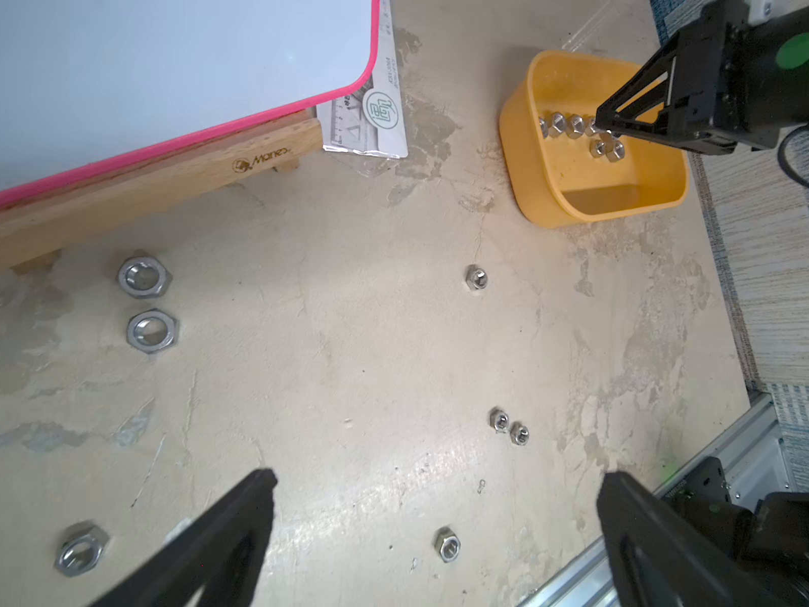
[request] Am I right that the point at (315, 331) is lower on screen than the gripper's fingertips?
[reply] No.
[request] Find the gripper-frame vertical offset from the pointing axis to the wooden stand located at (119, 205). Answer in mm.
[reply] Shift 48 millimetres up.
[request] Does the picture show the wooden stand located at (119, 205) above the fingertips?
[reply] Yes.
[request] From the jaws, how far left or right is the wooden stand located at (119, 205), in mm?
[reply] Around 166 millimetres to the left.
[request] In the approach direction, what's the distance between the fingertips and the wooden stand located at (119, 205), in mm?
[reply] 112 millimetres from the fingertips.
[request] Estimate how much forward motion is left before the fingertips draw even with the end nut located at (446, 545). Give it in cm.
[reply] It's 10.2 centimetres.
